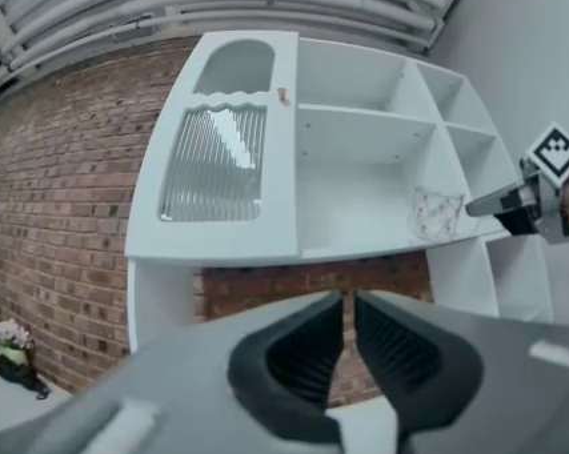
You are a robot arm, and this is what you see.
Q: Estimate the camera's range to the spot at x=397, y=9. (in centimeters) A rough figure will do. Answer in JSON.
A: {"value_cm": 64}
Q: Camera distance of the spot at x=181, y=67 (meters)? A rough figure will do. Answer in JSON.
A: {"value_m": 0.90}
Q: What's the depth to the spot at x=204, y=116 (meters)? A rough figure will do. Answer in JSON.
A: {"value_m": 0.41}
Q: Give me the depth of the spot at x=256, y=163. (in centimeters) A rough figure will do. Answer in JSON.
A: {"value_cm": 37}
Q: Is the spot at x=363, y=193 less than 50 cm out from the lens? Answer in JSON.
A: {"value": false}
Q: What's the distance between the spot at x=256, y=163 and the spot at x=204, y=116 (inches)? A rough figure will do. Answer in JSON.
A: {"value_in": 7}
